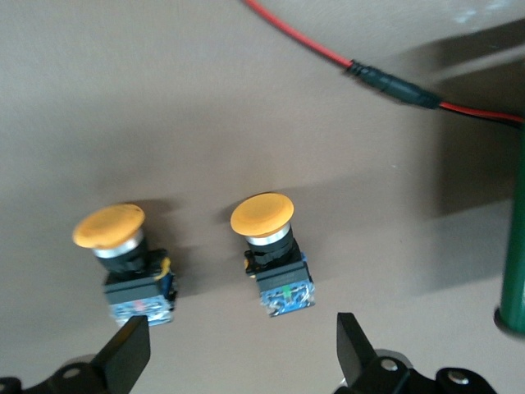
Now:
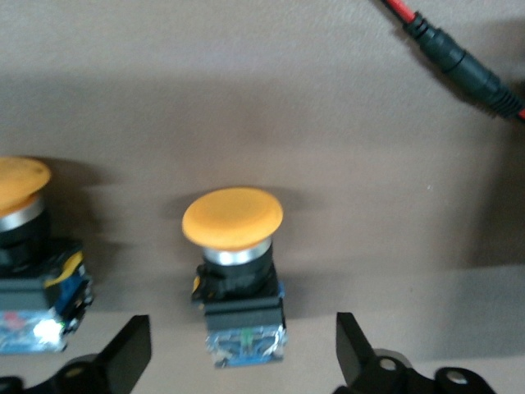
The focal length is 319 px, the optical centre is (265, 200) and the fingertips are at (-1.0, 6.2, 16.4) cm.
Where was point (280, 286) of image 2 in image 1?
[303, 253]
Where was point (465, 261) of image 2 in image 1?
[436, 212]
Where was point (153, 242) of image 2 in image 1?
[212, 241]
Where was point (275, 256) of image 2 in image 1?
[294, 234]
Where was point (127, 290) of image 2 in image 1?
[199, 278]
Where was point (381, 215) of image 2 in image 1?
[364, 191]
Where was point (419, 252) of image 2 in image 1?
[399, 212]
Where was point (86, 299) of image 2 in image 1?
[174, 289]
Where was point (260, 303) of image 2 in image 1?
[291, 267]
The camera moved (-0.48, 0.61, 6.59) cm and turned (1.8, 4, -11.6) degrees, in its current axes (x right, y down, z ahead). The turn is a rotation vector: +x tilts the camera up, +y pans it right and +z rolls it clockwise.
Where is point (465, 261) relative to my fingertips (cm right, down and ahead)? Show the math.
In image 1: (436, 212)
Lens distortion: small
With the camera's turn undone = (436, 212) rotated by (-1.8, -4, 11.6) degrees = (402, 252)
Parallax in x = 402 - 465 = -63 px
Pixels from centre = 402 - 265 = 137 px
Depth = (focal length × move right - pixels from centre × move ahead) / parallax = (319 × (-0.48) - 137 × 6.59) / (-63) = (-153.12 - 902.83) / (-63) = -1055.95 / (-63) = 16.8 cm
Right of the camera ≈ 10.7 cm
Down from the camera ≈ 3.2 cm
Offset = (right, down, depth) - fingertips = (10.7, 3.2, 16.8) - (-1.0, 6.2, 16.4) = (11.7, -3.0, 0.4) cm
Between the fingers? no
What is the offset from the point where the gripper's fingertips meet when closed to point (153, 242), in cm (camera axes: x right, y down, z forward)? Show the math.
In image 1: (212, 241)
Lens distortion: small
With the camera's turn undone = (212, 241) rotated by (-1.8, -4, 11.6) degrees = (180, 238)
Parallax in x = 180 - 153 = 27 px
Pixels from centre = 180 - 265 = -85 px
Depth = (focal length × move right - pixels from centre × move ahead) / parallax = (319 × (-0.48) - (-85) × 6.59) / 27 = (-153.12 - (-560.15)) / 27 = 407.03 / 27 = 15.1 cm
Right of the camera = (x - centre x) × depth / focal length = (153 - 265) × 15.1 / 319 = -5.3 cm
Down from the camera = (y - centre y) × depth / focal length = (242 - 200) × 15.1 / 319 = 2.0 cm
Offset = (right, down, depth) - fingertips = (-5.3, 2.0, 15.1) - (-1.0, 6.2, 16.4) = (-4.3, -4.2, -1.3) cm
Between the fingers? no
